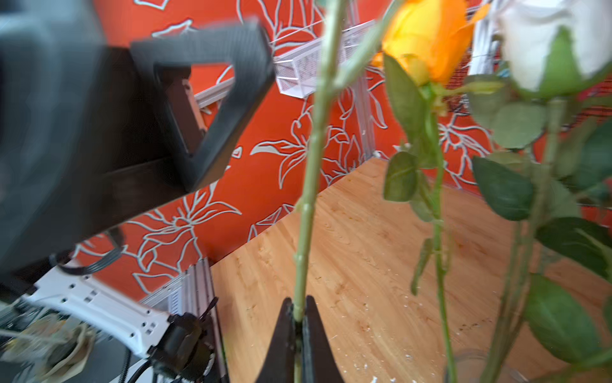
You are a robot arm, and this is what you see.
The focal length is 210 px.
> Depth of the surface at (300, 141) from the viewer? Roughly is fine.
It's 75 centimeters away.
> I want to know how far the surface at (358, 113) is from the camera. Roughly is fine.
I'd say 82 centimeters.
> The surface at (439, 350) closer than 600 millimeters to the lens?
Yes
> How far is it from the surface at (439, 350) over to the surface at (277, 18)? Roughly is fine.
They're about 78 centimeters apart.
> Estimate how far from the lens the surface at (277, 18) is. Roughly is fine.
58 centimeters from the camera.
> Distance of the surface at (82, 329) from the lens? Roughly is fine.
Approximately 62 centimeters.
